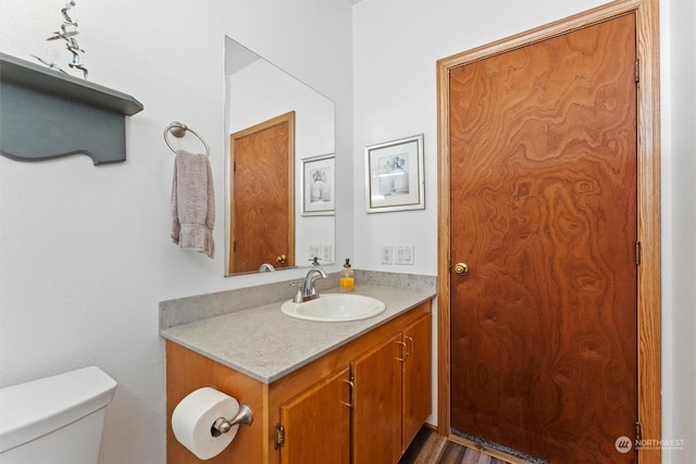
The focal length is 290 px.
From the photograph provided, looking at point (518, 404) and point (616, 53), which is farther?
point (518, 404)

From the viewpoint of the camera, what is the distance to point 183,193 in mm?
1015

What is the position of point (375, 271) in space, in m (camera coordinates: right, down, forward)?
(0.18, 0.25, 1.89)

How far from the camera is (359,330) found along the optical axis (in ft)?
3.43

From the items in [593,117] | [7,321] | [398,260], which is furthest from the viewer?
[398,260]

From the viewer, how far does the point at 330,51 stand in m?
1.84

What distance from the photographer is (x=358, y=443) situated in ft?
3.46

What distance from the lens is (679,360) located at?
1082mm

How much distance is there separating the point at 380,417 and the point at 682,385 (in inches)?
43.4

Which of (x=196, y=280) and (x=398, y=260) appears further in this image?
(x=398, y=260)

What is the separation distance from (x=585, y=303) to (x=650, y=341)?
24 cm

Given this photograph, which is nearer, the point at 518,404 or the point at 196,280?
the point at 196,280

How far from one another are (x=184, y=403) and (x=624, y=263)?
1.72 m

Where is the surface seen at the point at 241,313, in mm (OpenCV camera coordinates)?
(-460, 354, 1261)

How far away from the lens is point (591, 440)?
1.31 metres

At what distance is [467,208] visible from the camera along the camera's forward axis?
158 centimetres

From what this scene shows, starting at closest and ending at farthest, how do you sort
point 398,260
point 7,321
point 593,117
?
point 7,321
point 593,117
point 398,260

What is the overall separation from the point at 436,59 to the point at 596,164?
3.26 ft

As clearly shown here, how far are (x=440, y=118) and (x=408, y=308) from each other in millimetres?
1063

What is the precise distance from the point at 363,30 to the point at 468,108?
96 centimetres

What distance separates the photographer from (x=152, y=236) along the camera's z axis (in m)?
1.03

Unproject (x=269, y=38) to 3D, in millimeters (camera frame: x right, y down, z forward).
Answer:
(-395, -971, 1457)

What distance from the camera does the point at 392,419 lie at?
4.14 feet
